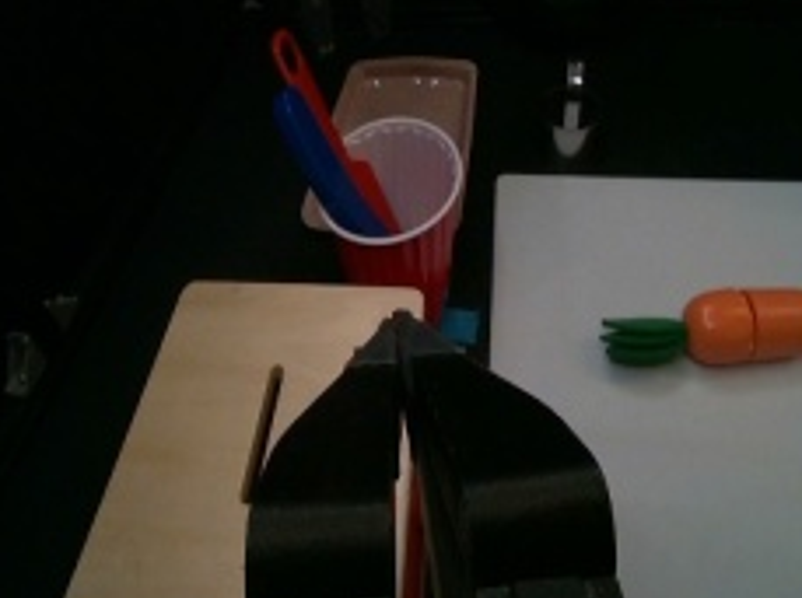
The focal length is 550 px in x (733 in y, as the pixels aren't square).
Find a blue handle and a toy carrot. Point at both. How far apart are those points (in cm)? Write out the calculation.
Blue handle: pixel (334, 187), depth: about 34.9 cm
Toy carrot: pixel (716, 326), depth: about 34.4 cm
Offset in the image plane: about 25.0 cm
Depth offset = 34.9 - 34.4 = 0.5 cm
Straight-line distance = sqrt(offset in the image plane^2 + depth offset^2) = sqrt(25.0^2 + 0.5^2) = 25.0 cm
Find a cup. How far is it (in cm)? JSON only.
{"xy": [418, 166], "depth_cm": 41.3}
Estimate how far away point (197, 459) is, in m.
0.263
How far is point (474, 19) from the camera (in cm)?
66.4
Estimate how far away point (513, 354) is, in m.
0.396
